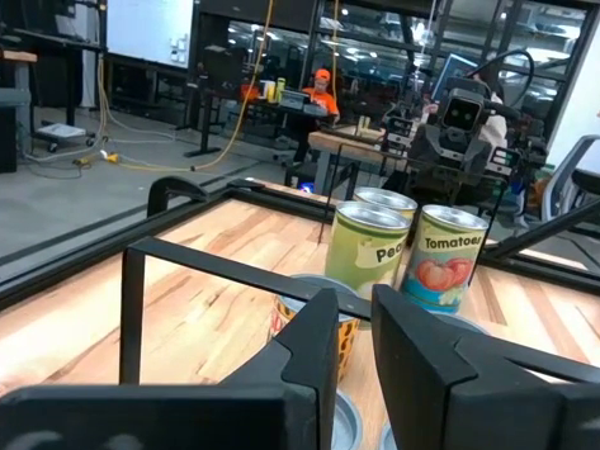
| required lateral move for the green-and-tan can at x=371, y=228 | right |
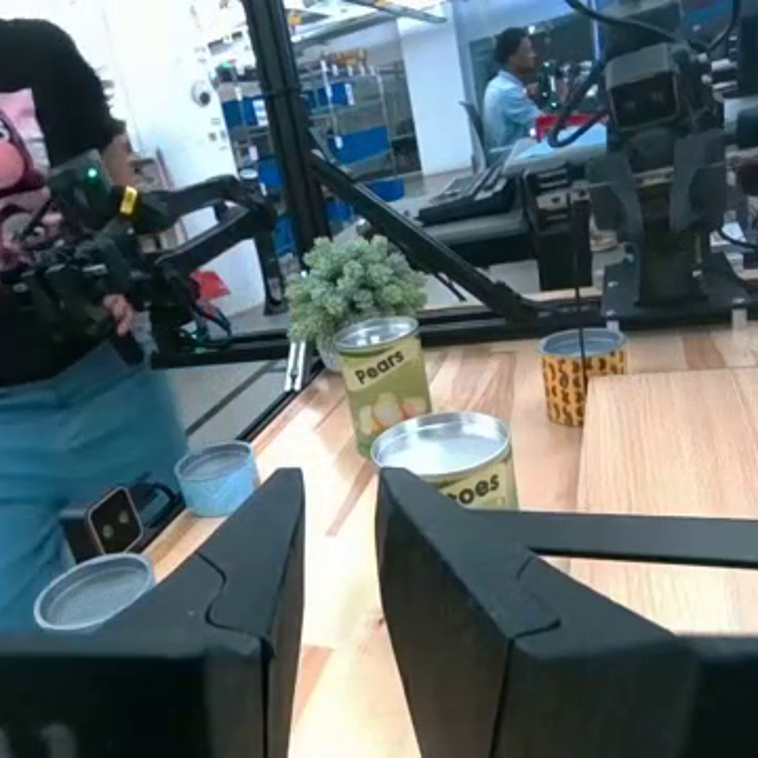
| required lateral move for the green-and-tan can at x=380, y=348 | right |
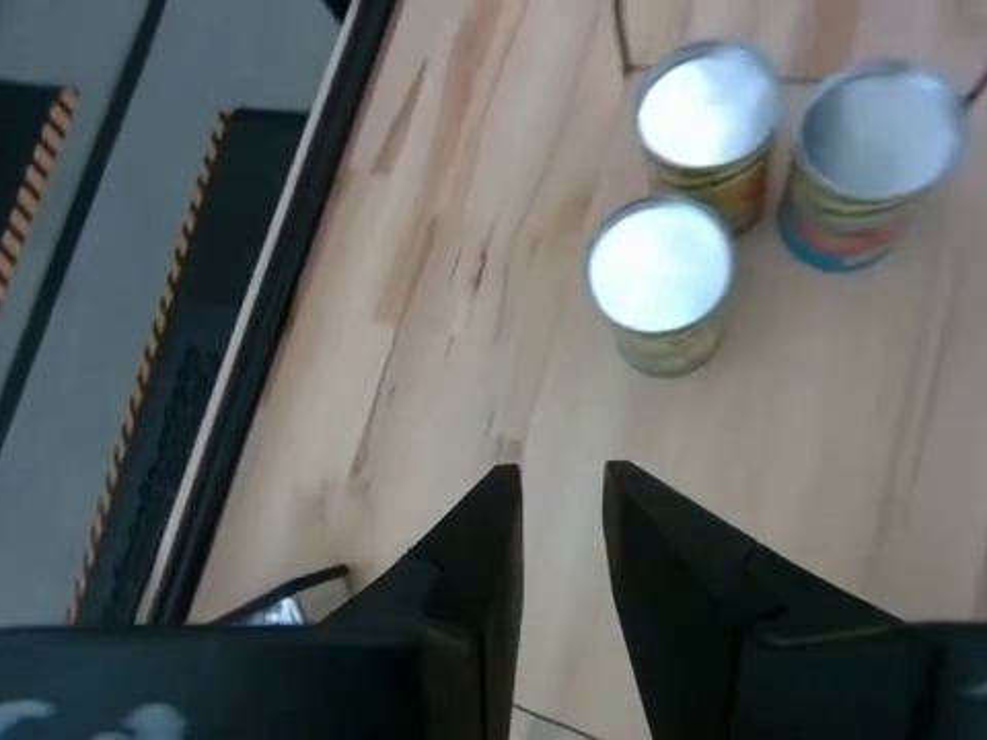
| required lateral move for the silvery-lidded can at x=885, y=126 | right |
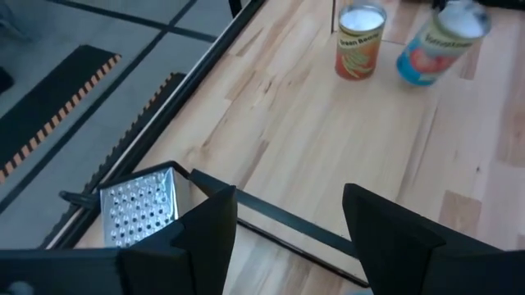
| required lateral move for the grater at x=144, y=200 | left |
